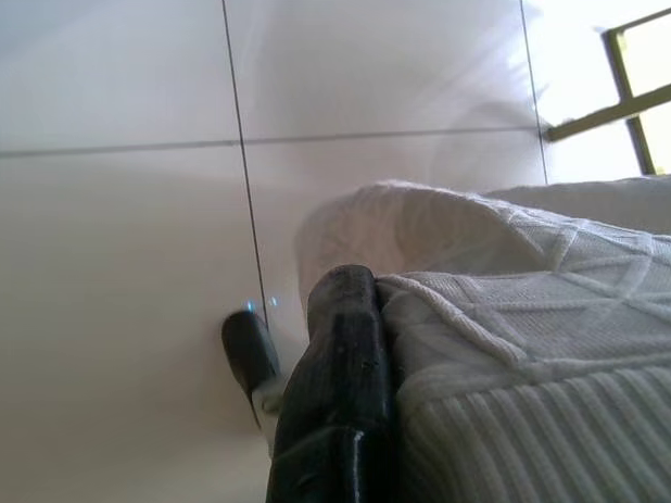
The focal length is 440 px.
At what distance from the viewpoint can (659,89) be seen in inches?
27.75

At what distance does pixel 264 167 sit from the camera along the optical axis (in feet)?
2.14

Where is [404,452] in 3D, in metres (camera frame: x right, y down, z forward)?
(0.010, 0.028, 0.060)

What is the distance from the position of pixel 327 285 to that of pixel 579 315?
43 mm

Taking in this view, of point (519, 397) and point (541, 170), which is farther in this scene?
point (541, 170)

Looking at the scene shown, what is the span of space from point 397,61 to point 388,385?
797mm

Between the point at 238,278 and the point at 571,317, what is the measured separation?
58.2cm

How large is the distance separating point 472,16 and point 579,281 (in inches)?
34.37

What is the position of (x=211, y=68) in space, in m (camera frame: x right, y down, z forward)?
(-0.181, -0.266, 0.634)

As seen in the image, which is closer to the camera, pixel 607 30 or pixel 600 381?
pixel 600 381

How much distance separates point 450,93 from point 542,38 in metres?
0.23

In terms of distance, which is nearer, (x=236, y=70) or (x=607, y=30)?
(x=236, y=70)

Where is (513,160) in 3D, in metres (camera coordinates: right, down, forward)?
(0.332, -0.170, 0.811)

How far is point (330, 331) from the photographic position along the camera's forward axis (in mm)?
66

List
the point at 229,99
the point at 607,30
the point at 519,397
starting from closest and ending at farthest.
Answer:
the point at 519,397
the point at 229,99
the point at 607,30

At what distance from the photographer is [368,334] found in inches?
2.53

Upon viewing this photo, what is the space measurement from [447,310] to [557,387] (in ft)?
0.06

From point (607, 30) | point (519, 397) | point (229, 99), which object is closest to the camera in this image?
point (519, 397)

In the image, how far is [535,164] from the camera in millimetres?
820

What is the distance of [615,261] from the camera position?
87 millimetres

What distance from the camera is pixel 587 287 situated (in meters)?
0.08

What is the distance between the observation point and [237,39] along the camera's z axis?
64.9cm

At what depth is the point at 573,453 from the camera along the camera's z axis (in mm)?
62
